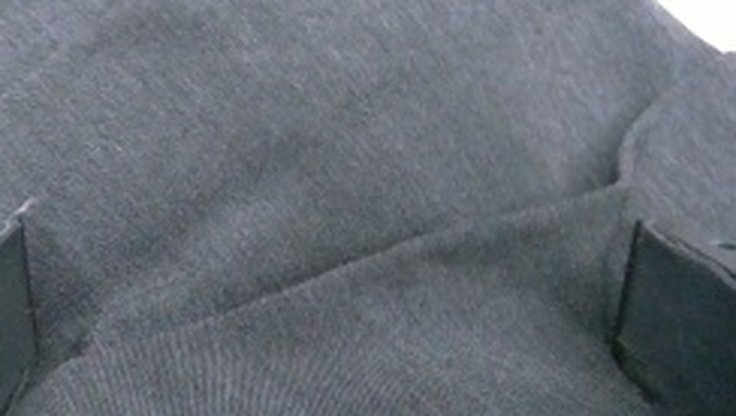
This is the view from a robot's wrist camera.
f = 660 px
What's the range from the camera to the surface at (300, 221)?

about 4.2 inches

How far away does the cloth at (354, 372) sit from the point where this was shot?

about 3.8 inches

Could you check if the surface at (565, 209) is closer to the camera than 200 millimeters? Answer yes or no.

yes

